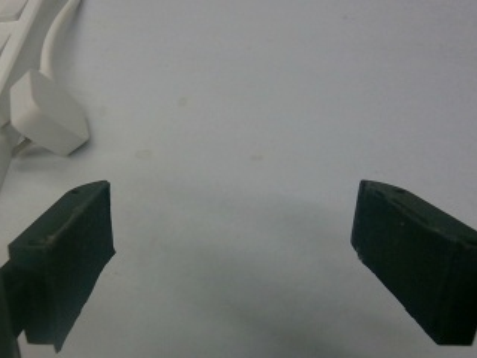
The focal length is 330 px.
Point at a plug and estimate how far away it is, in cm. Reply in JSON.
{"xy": [48, 120], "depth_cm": 15.1}
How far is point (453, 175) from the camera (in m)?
0.155
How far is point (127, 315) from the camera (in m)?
0.127
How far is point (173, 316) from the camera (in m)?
0.126
